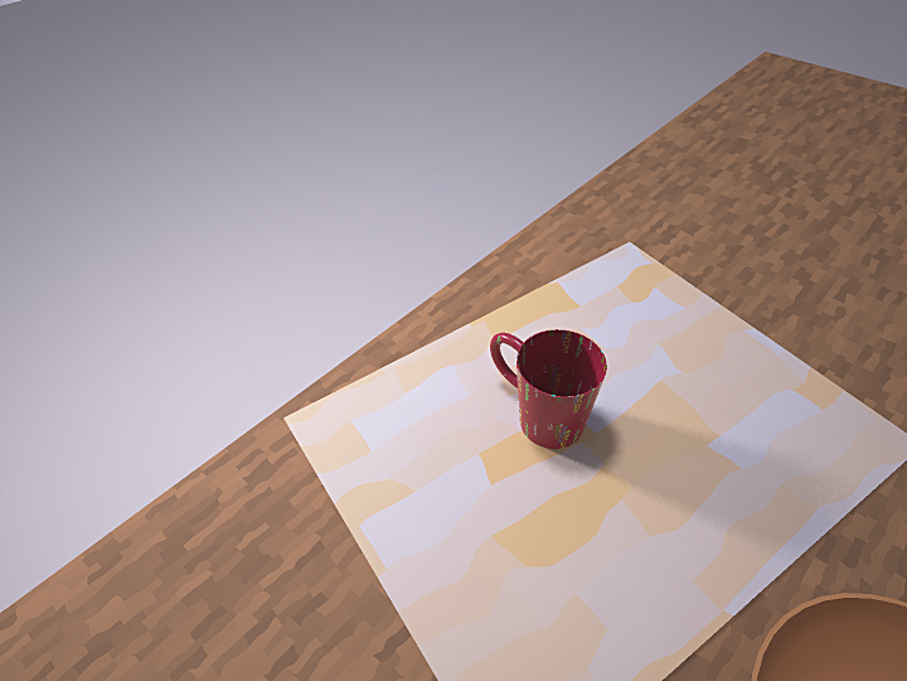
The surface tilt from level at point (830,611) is 67°.
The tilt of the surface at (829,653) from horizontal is 43°.
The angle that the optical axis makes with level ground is 47°.
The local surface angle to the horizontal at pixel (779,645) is 63°.
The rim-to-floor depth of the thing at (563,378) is 8.2 centimetres.
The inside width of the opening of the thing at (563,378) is 7.2 centimetres.
